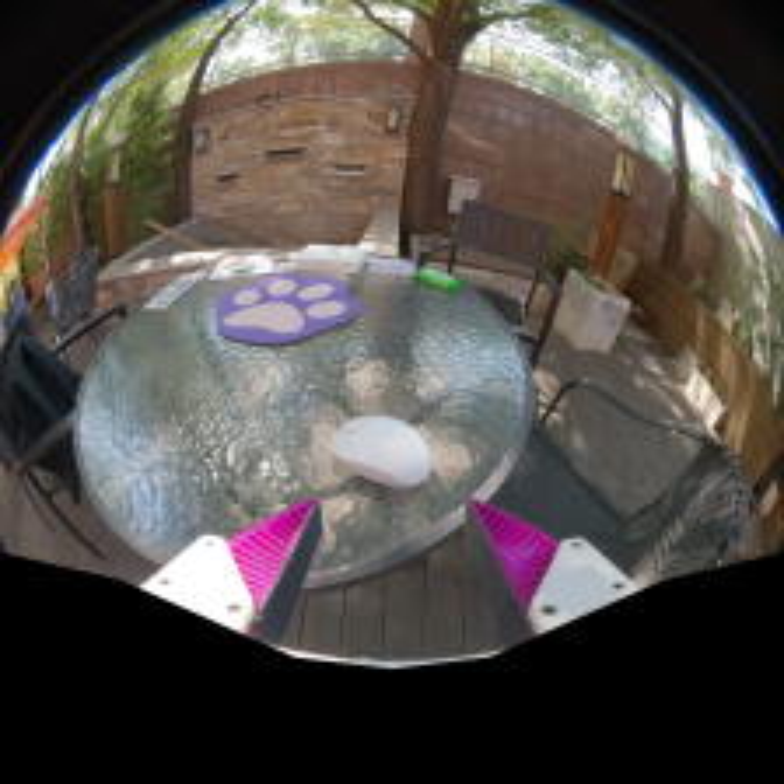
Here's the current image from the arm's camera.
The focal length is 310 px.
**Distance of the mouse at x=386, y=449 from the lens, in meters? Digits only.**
0.266

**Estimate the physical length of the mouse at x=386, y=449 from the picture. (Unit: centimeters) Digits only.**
9.0

